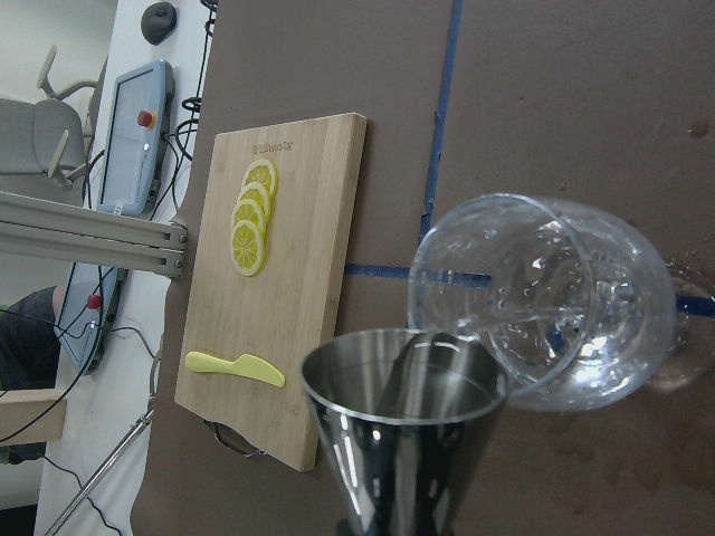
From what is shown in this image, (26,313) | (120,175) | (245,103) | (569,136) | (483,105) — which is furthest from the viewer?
(26,313)

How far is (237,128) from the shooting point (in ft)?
2.074

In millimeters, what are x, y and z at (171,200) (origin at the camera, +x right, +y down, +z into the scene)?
(-340, -129, 948)

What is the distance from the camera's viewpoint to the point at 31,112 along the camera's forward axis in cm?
212.3

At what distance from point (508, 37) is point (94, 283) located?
946mm

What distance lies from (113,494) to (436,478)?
100.7 cm

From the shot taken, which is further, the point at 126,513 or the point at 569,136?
the point at 126,513

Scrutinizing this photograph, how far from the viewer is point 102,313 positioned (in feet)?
3.349

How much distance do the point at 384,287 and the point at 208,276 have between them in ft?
0.837

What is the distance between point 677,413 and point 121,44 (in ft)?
4.401

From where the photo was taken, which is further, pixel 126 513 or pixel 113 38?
pixel 113 38

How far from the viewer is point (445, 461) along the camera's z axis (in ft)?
0.518

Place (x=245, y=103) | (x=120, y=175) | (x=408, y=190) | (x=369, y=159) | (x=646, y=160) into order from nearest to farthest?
1. (x=646, y=160)
2. (x=408, y=190)
3. (x=369, y=159)
4. (x=245, y=103)
5. (x=120, y=175)

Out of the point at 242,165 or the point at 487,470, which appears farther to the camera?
the point at 242,165

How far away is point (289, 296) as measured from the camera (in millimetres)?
503

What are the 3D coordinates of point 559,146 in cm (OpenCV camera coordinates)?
(13.7, -8.5, 35.4)

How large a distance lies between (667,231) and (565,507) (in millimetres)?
179

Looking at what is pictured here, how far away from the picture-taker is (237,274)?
56.8 centimetres

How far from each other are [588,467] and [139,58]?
118.5cm

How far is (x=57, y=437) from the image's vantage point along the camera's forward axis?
1164mm

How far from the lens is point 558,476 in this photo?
0.328m

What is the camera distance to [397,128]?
45.5 centimetres

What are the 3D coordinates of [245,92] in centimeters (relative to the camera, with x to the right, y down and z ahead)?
(-13.6, -21.7, 62.9)
